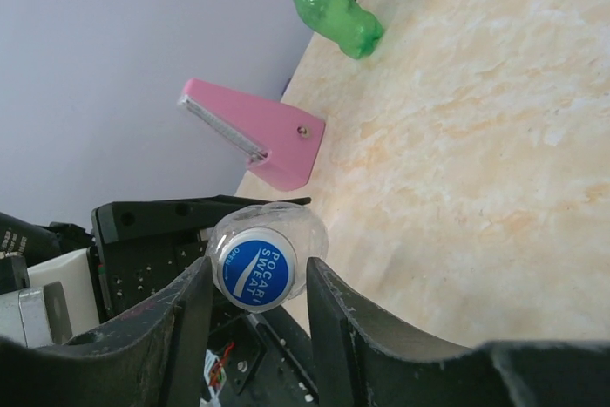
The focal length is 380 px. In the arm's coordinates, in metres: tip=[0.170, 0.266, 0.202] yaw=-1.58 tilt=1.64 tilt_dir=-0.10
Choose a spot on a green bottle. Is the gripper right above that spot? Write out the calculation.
Green bottle: pixel (338, 19)
Going straight down, the gripper lands at: (260, 263)
Gap right in the image ≈ 0.028 m
Gap up in the image ≈ 0.434 m
Image right, in the arm's axes = (cos(yaw), sin(yaw)) = (cos(-1.58), sin(-1.58)) = (-0.009, -1.000)
Image up, in the arm's axes = (-sin(yaw), cos(yaw)) = (1.000, -0.009)
Move = gap right × image right + gap up × image up = 0.028 × (-0.009, -1.000) + 0.434 × (1.000, -0.009) = (0.434, -0.032) m
Target = tip + move = (0.170, 0.266) + (0.434, -0.032) = (0.604, 0.234) m
Length of the move = √(0.434² + (-0.032)²) = 0.435 m
Lined up (within 0.02 m)? 0.435 ≥ 0.02, so no
